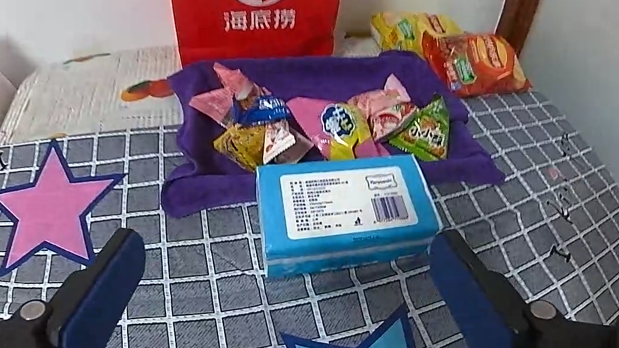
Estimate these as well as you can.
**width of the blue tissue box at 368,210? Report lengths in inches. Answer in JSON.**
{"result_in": 3.8}

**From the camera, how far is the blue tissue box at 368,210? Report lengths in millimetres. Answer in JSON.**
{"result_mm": 305}

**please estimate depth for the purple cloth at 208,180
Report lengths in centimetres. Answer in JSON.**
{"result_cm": 34.7}

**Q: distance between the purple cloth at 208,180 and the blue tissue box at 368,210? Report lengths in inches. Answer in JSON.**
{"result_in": 6.0}

